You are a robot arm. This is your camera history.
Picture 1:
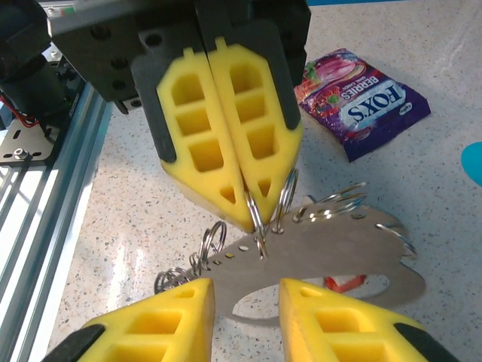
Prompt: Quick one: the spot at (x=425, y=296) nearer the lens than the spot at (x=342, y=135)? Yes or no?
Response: yes

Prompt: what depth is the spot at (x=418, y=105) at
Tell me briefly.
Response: I'd say 36.4 cm.

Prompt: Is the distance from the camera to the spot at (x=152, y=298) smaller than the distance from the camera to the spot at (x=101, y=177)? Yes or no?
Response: yes

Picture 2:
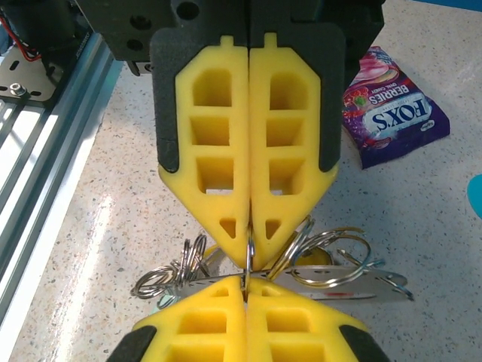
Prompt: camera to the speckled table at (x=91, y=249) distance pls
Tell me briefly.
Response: About 25.9 cm.

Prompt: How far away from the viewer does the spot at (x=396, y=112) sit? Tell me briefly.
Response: Maybe 33.7 cm.

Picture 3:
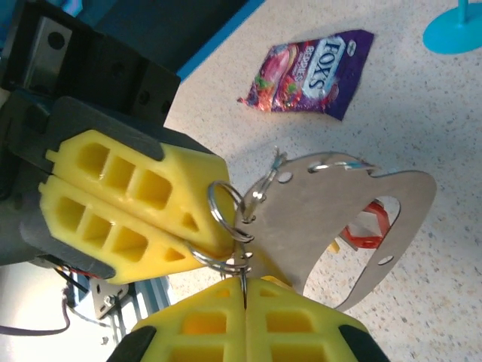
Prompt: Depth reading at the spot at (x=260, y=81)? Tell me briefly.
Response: The camera is 43.0 cm from the spot at (x=260, y=81).

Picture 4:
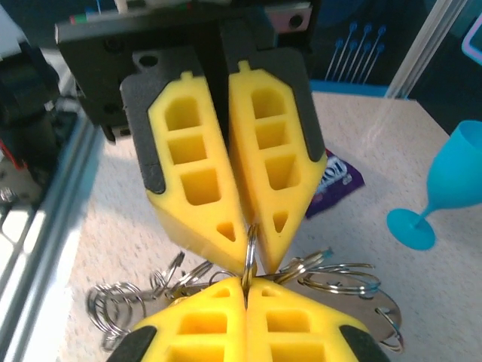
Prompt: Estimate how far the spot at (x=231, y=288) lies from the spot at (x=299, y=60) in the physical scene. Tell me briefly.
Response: 7.6 cm or so.

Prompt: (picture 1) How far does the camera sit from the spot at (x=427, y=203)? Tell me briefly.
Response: Around 30.5 cm.

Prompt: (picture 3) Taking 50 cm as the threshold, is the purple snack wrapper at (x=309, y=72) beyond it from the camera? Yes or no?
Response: no

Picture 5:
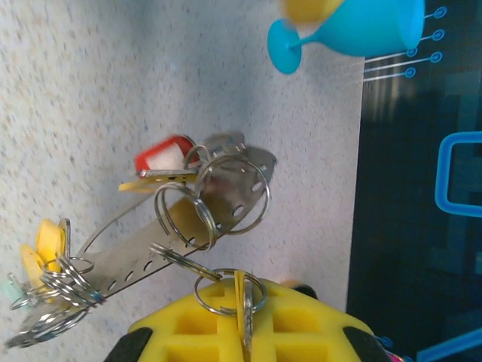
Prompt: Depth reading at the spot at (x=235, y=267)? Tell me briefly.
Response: Around 39.2 cm.

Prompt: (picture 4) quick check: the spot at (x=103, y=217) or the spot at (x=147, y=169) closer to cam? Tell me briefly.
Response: The nearer one is the spot at (x=147, y=169).

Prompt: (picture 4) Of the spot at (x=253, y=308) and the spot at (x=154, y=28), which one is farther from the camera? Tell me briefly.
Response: Farther: the spot at (x=154, y=28)

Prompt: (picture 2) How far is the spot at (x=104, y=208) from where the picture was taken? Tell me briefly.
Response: The camera is 27.7 cm from the spot at (x=104, y=208).

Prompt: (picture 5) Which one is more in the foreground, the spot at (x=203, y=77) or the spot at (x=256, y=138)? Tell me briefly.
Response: The spot at (x=203, y=77), by the look of it.

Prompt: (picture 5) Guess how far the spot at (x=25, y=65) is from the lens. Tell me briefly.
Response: Roughly 22.6 cm from the viewpoint.

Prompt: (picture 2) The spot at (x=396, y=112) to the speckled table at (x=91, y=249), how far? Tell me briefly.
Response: Around 35.0 cm, point to point.

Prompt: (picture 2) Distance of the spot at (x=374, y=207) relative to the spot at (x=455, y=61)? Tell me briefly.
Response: Straight line: 30.8 cm.

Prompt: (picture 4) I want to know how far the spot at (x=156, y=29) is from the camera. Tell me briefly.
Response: About 9.7 cm.

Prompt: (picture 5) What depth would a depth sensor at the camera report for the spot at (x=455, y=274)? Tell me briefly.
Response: The spot at (x=455, y=274) sits about 47.7 cm away.

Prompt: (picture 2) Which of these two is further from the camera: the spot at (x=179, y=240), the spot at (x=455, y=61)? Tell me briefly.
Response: I think the spot at (x=455, y=61).

